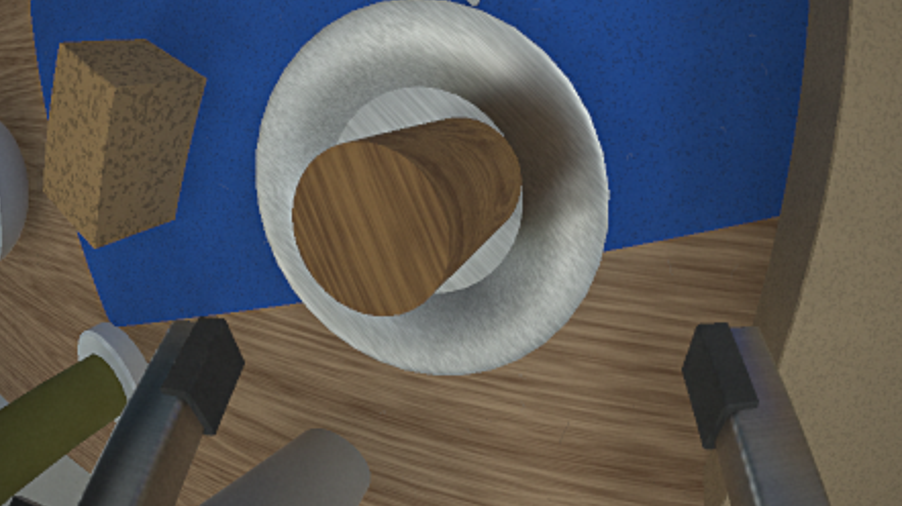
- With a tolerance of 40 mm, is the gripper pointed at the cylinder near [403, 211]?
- yep
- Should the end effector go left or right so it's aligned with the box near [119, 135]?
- left
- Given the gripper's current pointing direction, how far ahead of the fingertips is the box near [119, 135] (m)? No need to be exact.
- approx. 0.12 m
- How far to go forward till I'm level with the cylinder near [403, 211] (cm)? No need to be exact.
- approx. 4 cm
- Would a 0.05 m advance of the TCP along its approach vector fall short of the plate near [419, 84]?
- yep
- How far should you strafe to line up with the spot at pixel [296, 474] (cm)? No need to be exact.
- left by 9 cm
